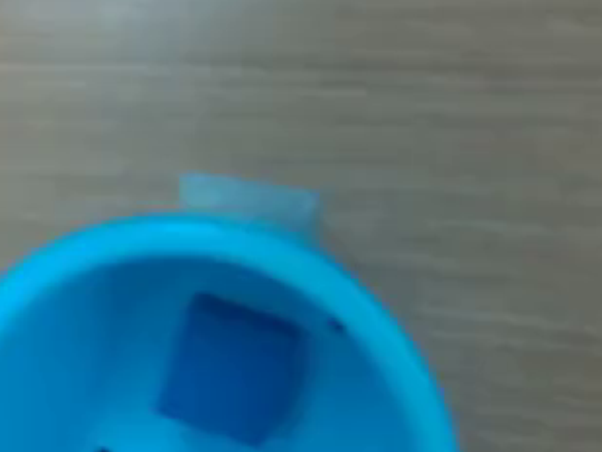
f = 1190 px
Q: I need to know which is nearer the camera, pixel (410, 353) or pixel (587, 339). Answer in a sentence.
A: The closer one is pixel (410, 353).
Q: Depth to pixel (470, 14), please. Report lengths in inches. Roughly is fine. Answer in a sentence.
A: It's 11 in away.
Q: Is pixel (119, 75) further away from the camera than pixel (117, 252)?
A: yep
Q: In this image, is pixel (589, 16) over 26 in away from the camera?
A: nope
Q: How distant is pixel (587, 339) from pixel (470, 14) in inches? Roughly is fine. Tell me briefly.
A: Looks like 3 in.
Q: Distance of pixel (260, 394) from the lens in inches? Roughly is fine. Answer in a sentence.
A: It's roughly 10 in from the lens.
